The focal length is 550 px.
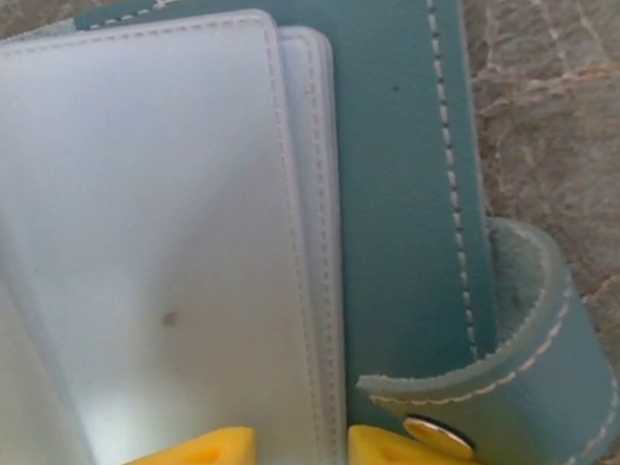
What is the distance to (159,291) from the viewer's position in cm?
9.5

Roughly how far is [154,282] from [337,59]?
4.9 cm

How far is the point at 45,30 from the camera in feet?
0.304

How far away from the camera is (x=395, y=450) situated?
0.079 m

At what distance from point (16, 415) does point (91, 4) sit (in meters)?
0.083

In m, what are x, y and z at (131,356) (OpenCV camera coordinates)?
(-0.033, 0.023, 0.100)

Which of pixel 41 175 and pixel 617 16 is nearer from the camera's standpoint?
pixel 617 16

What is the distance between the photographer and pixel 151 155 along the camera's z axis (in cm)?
8.9

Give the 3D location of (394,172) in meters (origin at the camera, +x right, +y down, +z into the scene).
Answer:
(0.012, -0.009, 0.080)

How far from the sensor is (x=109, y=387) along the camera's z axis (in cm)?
10.4

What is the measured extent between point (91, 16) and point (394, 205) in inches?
2.29

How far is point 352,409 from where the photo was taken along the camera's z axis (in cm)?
9.2

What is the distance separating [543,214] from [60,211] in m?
0.081

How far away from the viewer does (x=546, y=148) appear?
0.078m

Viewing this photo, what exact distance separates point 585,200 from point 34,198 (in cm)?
9.2

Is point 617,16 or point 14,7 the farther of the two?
point 14,7

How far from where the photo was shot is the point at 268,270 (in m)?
0.088

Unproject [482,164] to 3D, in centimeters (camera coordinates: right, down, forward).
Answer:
(2.5, -1.0, 8.1)

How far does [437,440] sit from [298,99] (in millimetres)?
54

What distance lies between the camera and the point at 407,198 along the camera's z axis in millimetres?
80
